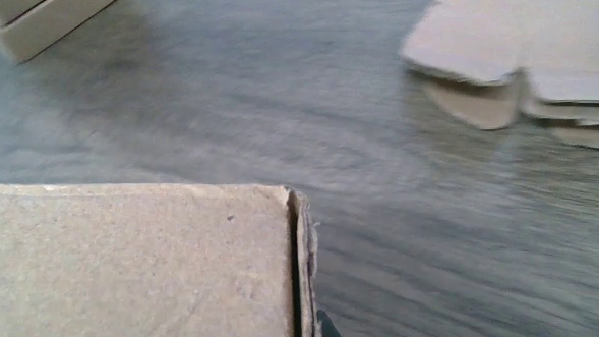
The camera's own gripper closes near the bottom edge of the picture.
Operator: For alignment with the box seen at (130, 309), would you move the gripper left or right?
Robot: left
